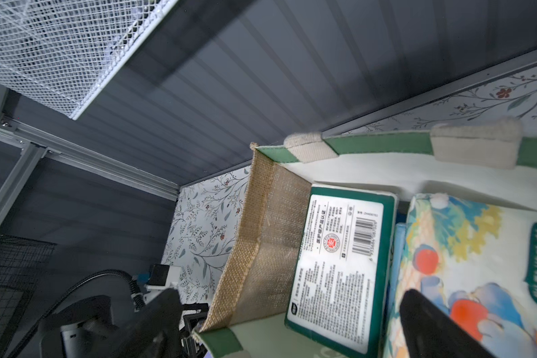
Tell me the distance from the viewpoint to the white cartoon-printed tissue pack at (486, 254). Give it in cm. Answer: 14.7 centimetres
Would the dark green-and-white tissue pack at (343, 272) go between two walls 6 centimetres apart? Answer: no
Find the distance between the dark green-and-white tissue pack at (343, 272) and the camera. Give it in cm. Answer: 21.3 centimetres
